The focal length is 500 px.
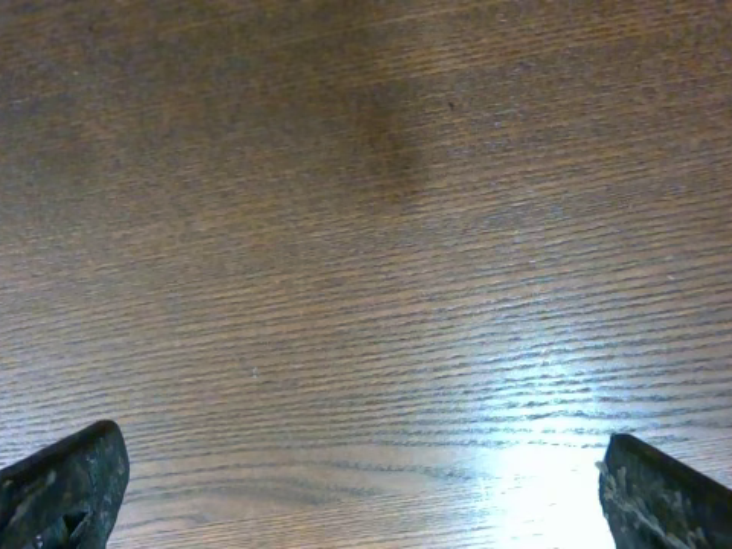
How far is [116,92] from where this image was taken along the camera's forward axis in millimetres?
147

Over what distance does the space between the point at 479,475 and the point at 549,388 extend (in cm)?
4.0

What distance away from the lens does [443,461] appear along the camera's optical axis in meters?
0.174

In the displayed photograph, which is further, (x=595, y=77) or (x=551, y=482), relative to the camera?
(x=551, y=482)

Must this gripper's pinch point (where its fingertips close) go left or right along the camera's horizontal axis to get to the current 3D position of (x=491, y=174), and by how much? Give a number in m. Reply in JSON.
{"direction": "right", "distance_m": 0.038}

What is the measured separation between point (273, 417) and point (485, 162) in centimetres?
10.9

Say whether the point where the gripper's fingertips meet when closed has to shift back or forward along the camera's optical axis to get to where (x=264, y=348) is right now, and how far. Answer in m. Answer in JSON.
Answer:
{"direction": "forward", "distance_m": 0.070}

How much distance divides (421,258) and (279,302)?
0.157 ft

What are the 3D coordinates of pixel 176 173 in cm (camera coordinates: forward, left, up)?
(15.2, 5.8, 3.1)

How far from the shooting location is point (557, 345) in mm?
163

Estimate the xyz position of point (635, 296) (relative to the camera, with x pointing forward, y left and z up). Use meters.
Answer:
(0.159, -0.087, -0.007)

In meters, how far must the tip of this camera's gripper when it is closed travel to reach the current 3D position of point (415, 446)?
0.083

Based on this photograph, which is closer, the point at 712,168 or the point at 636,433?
the point at 712,168

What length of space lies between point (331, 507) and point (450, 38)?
0.528 feet

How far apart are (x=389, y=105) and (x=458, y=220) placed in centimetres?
4.0

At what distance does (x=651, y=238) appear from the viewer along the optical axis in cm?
15.5

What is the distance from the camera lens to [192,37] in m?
0.143

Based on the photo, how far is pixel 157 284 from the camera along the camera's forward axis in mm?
160

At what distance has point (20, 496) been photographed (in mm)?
66

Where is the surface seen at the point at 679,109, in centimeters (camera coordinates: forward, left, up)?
(14.6, -9.4, 5.0)

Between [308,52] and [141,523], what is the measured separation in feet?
0.570

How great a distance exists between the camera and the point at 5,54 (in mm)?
144

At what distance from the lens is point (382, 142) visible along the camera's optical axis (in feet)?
0.489

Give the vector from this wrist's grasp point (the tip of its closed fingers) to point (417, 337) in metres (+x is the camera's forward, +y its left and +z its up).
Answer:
(0.069, -0.016, 0.014)

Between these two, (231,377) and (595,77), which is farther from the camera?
(231,377)
